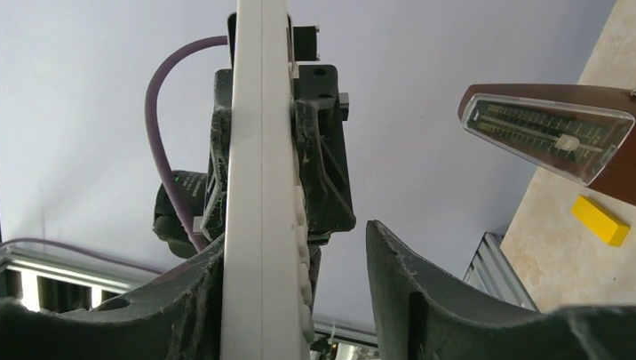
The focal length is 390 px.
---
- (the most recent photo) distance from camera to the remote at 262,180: 0.112 m
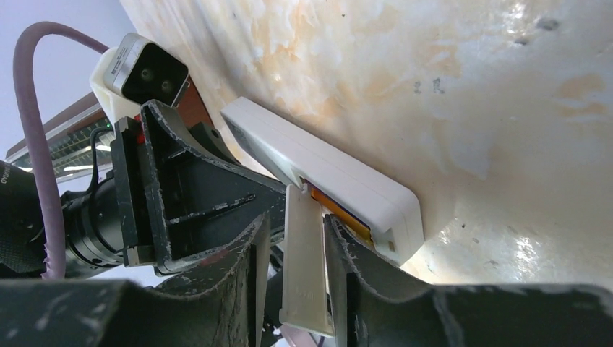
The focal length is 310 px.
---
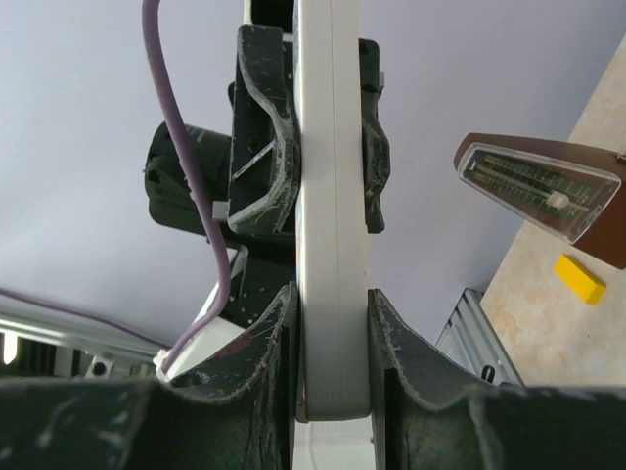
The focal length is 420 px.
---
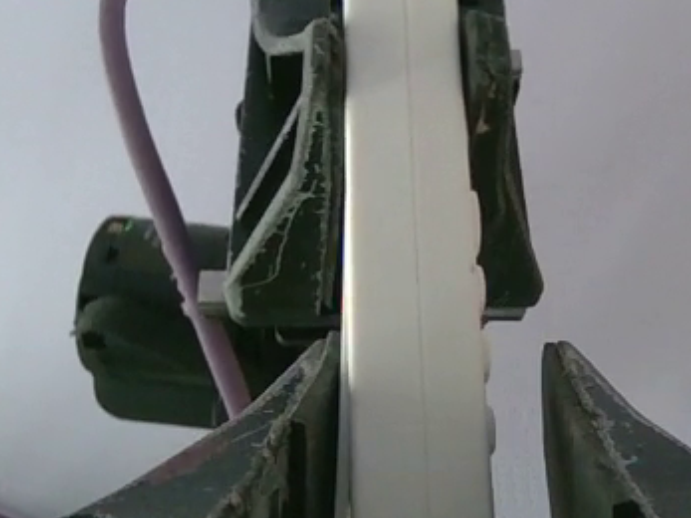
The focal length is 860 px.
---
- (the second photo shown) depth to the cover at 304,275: 0.130 m
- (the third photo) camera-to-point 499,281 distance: 0.634 m
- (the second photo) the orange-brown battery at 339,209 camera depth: 0.132 m
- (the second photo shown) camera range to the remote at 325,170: 0.134 m
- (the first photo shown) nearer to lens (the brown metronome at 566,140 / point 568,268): the brown metronome at 566,140
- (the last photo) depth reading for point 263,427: 0.105 m
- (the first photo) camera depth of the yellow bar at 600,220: 0.421 m
